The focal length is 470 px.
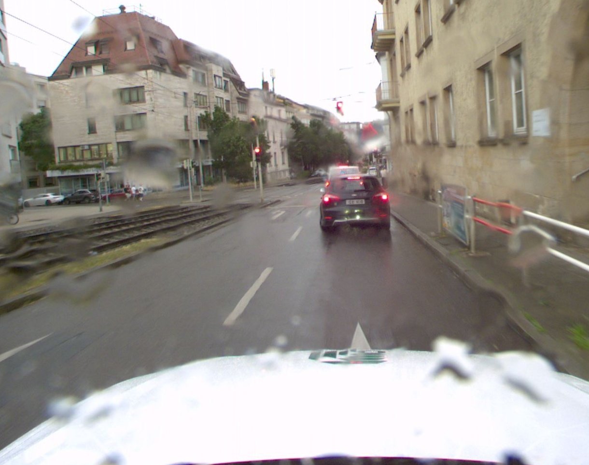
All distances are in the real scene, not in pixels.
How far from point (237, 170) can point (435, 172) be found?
52138 mm

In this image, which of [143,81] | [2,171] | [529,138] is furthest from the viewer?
[143,81]

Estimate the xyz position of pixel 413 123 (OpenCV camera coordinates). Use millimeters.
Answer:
(5955, -5325, 22213)

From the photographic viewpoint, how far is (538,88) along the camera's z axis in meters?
7.49

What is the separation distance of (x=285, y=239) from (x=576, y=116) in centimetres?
651

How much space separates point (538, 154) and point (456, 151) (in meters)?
5.76

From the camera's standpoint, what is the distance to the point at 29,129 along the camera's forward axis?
7809 centimetres

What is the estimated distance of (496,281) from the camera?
545 centimetres

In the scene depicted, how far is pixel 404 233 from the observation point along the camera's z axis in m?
10.9

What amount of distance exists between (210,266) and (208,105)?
208 feet

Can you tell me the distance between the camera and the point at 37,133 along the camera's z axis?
256 feet

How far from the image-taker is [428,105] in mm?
17270

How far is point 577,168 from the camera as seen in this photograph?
6943mm

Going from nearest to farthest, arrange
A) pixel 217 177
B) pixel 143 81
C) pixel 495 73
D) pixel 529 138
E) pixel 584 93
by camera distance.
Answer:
pixel 584 93 < pixel 529 138 < pixel 495 73 < pixel 143 81 < pixel 217 177

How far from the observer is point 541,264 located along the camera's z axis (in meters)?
5.87

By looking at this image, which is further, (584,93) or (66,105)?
(66,105)

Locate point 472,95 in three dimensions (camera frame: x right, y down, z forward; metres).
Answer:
(4.61, -3.50, 11.34)

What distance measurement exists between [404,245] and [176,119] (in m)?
55.8

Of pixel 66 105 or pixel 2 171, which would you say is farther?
pixel 66 105

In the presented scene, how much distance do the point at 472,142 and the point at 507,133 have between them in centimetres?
237

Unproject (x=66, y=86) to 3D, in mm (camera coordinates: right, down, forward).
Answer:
(-27386, -17772, 58213)

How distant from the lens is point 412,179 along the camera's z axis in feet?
77.3
